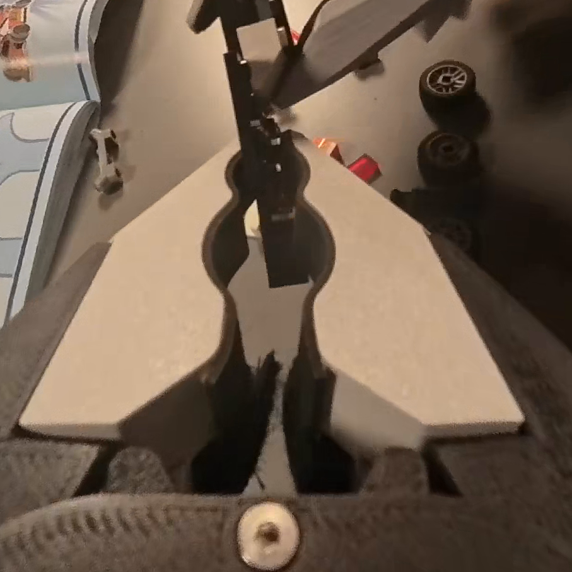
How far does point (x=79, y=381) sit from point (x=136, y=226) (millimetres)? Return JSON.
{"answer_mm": 35}
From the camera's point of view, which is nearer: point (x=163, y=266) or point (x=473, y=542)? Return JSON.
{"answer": "point (x=473, y=542)"}
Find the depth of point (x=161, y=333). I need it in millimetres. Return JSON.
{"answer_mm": 79}
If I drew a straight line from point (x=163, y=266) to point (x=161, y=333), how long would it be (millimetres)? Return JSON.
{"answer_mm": 15}
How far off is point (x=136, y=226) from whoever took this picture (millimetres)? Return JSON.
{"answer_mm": 97}
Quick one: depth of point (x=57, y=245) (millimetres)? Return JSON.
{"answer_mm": 219}
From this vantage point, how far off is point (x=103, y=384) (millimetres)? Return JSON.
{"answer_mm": 72}
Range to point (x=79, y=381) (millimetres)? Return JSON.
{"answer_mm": 72}
